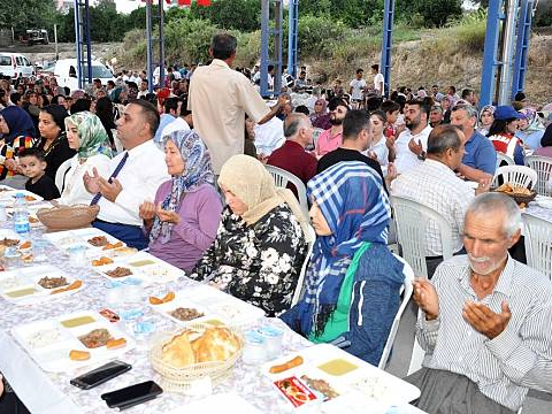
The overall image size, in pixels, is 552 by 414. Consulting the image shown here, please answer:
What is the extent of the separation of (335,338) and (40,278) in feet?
4.54

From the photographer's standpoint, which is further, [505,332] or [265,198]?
[265,198]

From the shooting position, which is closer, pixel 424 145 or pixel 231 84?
pixel 231 84

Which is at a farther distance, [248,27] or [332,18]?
[248,27]

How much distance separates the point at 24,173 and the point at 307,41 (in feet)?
82.3

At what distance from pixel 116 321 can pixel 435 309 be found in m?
1.25

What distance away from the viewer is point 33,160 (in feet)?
15.2

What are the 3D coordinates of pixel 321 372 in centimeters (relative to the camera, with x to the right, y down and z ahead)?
(15, 54, 185)

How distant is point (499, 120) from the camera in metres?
6.48

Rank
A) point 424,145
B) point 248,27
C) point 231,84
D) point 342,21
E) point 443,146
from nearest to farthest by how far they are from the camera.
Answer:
point 443,146, point 231,84, point 424,145, point 342,21, point 248,27

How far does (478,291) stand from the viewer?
225 centimetres

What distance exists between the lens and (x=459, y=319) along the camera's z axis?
2.24 m

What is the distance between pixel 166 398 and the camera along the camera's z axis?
5.62 ft

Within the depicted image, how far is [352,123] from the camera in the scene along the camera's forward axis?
4.26 m

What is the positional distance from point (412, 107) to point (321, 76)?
21955mm

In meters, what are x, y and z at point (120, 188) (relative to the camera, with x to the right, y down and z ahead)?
(-1.06, -0.13, 3.86)

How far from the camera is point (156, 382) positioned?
1.80 m

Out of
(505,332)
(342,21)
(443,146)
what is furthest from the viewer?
(342,21)

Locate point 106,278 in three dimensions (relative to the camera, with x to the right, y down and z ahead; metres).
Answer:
(-0.80, 0.34, 2.69)

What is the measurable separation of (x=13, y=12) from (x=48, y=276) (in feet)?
126

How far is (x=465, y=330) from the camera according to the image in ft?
7.30

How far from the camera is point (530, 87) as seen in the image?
68.7 ft

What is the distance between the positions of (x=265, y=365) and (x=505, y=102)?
8.51m
